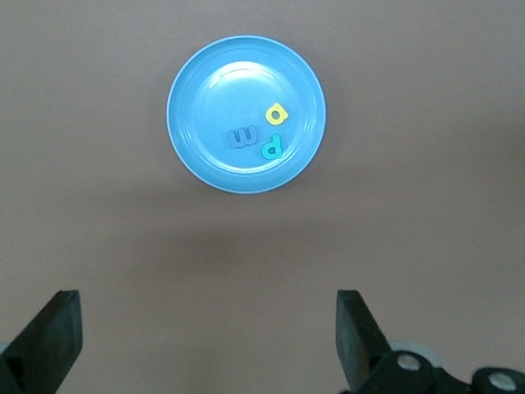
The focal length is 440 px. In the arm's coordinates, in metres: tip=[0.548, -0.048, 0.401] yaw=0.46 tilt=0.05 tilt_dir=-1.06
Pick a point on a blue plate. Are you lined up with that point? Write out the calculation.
Blue plate: at (245, 105)
Spot straight below the gripper: (228, 140)
Gap right in the image: about 0.023 m
Gap up in the image: about 0.043 m
Image right, in the arm's axes = (cos(yaw), sin(yaw)) = (cos(0.46), sin(0.46)) = (0.896, 0.444)
Image up, in the arm's axes = (-sin(yaw), cos(yaw)) = (-0.444, 0.896)
Move = gap right * image right + gap up * image up = 0.023 * (0.896, 0.444) + 0.043 * (-0.444, 0.896) = (0.002, 0.049) m
Target = tip + move = (0.548, -0.048) + (0.002, 0.049) = (0.550, 0.001) m
Length of the move = sqrt(0.002^2 + 0.049^2) = 0.049 m
Lined up (within 0.02 m)? 0.049 >= 0.02, so no
